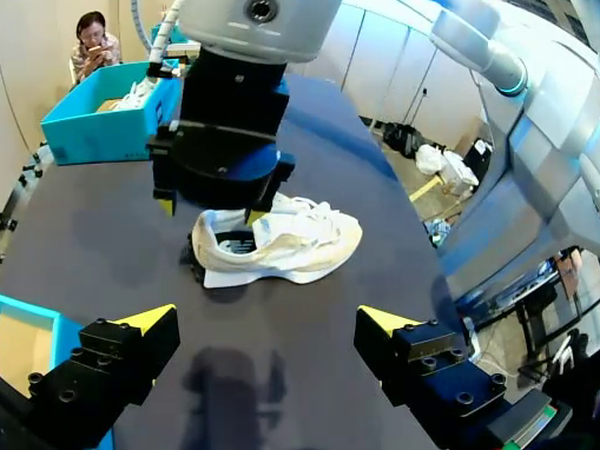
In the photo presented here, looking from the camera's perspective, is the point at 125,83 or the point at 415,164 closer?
the point at 125,83

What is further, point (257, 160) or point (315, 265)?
point (315, 265)

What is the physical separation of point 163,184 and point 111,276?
23.7 cm

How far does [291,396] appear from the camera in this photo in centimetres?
29.4

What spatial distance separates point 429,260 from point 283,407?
16.63 inches

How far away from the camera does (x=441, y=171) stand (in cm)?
224.3

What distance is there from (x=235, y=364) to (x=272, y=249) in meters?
0.175

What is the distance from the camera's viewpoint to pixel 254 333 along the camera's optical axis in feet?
1.107

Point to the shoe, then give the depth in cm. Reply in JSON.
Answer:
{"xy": [278, 239], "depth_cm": 31.8}

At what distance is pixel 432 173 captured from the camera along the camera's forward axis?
88.98 inches

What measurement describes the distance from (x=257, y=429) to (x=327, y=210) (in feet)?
1.125

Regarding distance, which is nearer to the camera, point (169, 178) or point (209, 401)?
point (169, 178)

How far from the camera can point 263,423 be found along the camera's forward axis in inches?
10.23

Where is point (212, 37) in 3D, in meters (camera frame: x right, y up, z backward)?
(-0.041, 0.096, -0.095)

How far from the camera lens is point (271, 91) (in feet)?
0.463

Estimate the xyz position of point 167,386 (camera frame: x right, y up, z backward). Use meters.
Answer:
(-0.172, -0.228, -0.254)

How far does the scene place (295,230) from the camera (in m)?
0.351

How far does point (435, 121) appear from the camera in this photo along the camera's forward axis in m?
2.309
